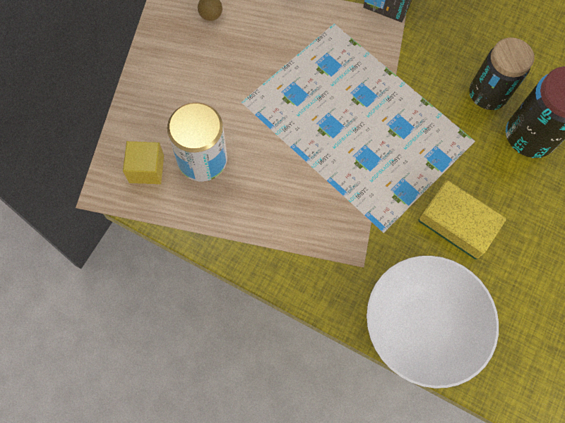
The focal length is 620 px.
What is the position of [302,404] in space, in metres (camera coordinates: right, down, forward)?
(0.055, 0.527, 1.699)

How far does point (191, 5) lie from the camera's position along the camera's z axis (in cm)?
102.1

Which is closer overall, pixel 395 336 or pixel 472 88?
pixel 395 336

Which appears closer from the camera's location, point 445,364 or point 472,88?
point 445,364

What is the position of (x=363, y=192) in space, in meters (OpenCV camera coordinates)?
(0.119, -0.028, 0.919)

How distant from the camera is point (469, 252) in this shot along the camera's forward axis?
2.897 feet

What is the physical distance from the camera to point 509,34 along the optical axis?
102.1 cm

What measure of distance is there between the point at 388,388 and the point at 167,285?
2.256ft

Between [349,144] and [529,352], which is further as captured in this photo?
[349,144]

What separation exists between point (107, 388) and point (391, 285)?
3.680 ft

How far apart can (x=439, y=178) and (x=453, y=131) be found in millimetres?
83

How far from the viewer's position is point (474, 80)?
954mm

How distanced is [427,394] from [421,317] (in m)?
0.96

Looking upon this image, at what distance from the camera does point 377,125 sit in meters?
0.96

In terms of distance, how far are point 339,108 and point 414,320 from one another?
0.34 m

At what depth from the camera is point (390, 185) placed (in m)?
0.92

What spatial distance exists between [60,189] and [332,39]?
0.79 metres

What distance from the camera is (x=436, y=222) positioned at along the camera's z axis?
0.87 metres

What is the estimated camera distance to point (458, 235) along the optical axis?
2.834 feet

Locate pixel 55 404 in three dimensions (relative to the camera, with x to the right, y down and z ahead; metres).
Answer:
(-0.612, 0.521, 1.681)

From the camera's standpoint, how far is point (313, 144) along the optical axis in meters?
0.94
